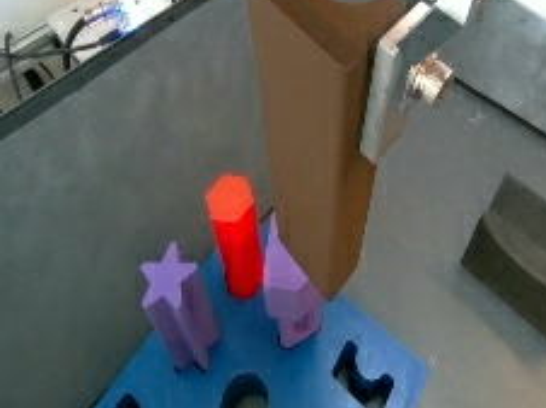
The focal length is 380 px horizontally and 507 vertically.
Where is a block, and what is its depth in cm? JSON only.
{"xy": [177, 302], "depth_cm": 27.5}
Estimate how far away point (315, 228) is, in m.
0.184
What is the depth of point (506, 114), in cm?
58.1
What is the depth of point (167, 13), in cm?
46.6
